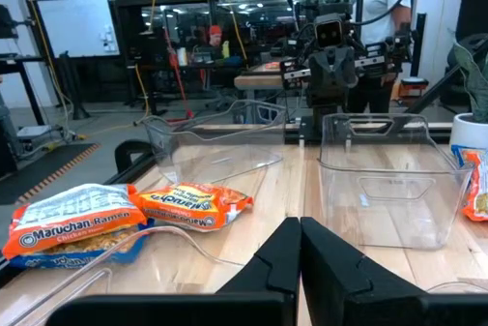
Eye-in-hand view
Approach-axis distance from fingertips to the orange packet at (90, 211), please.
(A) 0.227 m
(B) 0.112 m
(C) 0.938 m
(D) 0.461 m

(A) 0.227 m

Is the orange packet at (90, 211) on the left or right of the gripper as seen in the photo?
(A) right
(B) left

(B) left

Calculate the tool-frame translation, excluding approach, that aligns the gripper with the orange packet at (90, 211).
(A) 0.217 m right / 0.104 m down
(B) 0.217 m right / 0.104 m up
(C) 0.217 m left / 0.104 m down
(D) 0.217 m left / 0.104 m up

(C) 0.217 m left / 0.104 m down

